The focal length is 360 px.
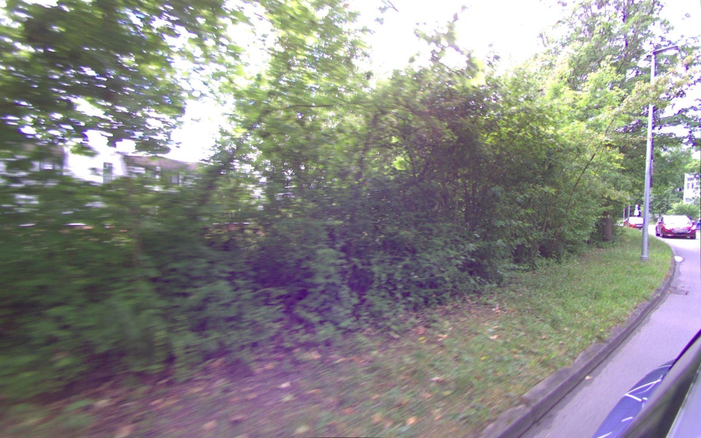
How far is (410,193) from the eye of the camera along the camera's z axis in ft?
18.6

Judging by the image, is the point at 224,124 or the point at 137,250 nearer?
the point at 137,250

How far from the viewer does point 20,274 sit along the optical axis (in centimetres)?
243

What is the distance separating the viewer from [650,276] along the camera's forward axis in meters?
8.03

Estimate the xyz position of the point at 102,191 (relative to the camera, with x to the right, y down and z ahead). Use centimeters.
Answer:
(-204, -19, 304)

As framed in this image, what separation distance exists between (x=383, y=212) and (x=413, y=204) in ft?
2.50

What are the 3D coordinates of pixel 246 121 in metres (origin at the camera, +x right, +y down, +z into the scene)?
(-0.90, -0.82, 3.30)

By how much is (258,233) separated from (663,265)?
11.2 meters

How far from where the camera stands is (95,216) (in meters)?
2.83

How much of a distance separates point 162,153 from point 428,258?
3.61m

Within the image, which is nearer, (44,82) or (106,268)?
(44,82)

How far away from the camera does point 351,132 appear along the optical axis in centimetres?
500

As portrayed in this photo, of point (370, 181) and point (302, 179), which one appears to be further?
point (370, 181)

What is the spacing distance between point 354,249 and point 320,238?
51 centimetres

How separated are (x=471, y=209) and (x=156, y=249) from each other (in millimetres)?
5716

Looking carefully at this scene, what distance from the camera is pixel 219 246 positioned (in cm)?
413

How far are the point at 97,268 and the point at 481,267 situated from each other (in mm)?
6710

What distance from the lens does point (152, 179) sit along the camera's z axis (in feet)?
9.85

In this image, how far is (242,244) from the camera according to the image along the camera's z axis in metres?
4.64

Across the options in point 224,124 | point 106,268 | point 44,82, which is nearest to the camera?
point 44,82

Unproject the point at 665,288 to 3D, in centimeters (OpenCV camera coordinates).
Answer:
(626, 139, 709)

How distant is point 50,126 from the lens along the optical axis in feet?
9.32

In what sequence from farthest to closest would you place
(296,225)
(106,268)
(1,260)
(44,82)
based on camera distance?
(296,225), (106,268), (44,82), (1,260)
